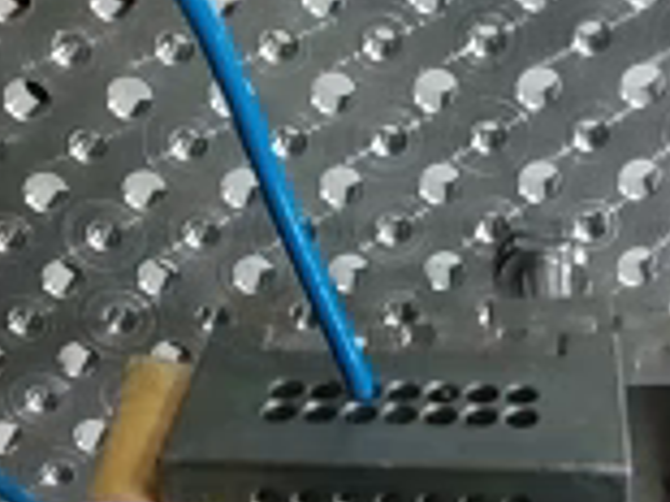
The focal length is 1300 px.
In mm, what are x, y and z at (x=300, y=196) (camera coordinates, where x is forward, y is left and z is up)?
(265, 7, 11)

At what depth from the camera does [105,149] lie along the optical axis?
0.266 m

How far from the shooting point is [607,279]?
10.50 inches

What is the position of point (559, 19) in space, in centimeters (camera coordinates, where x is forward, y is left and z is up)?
(24.2, -4.2, 4.4)

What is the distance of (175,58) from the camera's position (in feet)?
0.836

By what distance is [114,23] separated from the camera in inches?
9.95

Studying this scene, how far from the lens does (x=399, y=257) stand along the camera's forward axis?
0.885ft

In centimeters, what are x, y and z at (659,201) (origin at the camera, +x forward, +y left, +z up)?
(25.7, -6.5, 1.0)

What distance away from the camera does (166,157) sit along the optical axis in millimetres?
265

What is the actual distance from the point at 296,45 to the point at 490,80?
0.038m

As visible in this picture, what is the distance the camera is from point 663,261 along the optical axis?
0.263 m

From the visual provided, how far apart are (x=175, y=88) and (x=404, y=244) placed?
0.183 feet

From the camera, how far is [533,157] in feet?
0.839

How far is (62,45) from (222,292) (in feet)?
0.198

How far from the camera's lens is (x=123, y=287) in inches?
11.04
